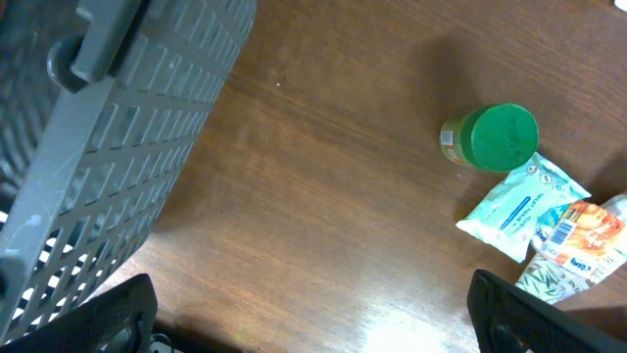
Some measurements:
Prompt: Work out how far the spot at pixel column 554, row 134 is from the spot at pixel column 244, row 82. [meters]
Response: The segment joining the spot at pixel column 554, row 134 and the spot at pixel column 244, row 82 has a length of 0.381 meters.

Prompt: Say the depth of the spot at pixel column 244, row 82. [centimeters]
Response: The spot at pixel column 244, row 82 lies at roughly 37.7 centimeters from the camera.

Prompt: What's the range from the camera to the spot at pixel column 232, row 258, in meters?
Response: The spot at pixel column 232, row 258 is at a depth of 0.407 meters.

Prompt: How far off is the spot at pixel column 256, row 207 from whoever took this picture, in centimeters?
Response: Seen from the camera, the spot at pixel column 256, row 207 lies at a depth of 39.7 centimeters.

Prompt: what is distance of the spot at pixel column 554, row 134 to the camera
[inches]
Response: The spot at pixel column 554, row 134 lies at roughly 15.1 inches from the camera.

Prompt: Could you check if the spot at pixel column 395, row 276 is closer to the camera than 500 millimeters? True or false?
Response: true

